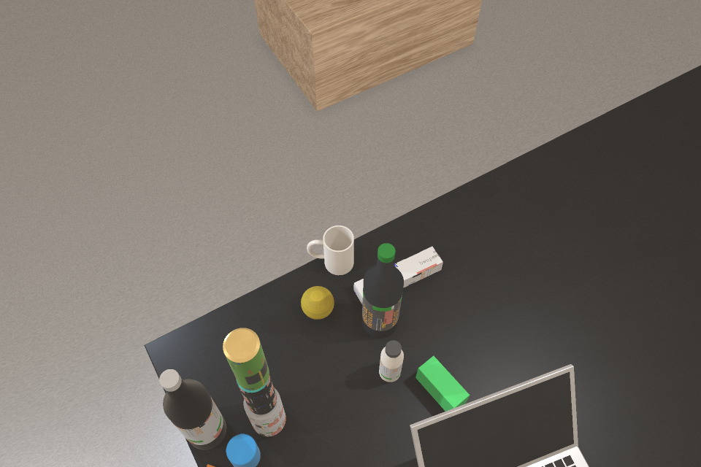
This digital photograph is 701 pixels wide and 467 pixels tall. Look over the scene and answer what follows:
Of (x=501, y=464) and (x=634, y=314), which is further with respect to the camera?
(x=634, y=314)

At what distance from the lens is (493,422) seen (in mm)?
1122

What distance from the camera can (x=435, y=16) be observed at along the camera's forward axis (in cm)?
264.4

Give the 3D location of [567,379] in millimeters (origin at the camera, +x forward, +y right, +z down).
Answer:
(1135, 385, 258)

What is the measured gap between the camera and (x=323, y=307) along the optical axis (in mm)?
1309

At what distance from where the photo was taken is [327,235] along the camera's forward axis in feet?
4.478

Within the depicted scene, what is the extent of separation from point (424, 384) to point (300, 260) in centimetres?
113.8

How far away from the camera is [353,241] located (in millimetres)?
1338

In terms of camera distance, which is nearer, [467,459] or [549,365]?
[467,459]

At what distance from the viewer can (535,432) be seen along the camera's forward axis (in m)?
1.162

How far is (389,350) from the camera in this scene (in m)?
1.185

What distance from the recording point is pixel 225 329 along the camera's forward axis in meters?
1.347

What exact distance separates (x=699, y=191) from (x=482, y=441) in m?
0.862

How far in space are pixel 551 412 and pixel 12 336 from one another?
183.0cm

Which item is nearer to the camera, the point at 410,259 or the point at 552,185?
the point at 410,259

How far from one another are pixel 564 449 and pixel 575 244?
0.469 meters

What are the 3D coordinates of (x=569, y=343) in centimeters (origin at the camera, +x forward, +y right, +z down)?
(133.0, 45.4, 22.8)

